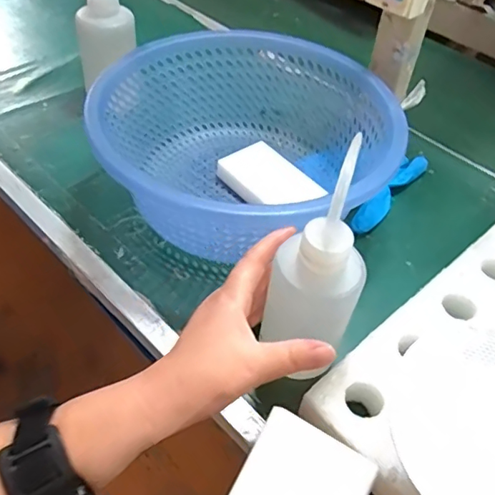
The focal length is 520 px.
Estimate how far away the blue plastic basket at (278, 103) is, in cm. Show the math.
Edges: (87, 137), (408, 137)
True span ≈ 30.5 cm
Span in the image = 408 − 87 = 321 px
Depth = focal length × true span / span in the image = 520 × 30.5 / 321 = 49.4 cm
